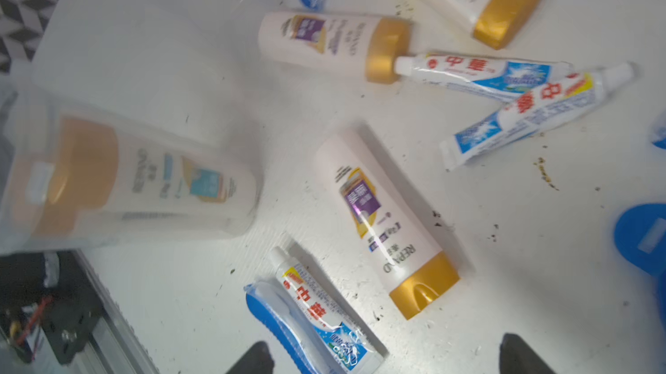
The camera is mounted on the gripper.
sideways offset of the tube at [324, 312] from fingertips (cm) ... 3.0 to the left
the tube at [324, 312] distance to camera (cm) ... 19.9
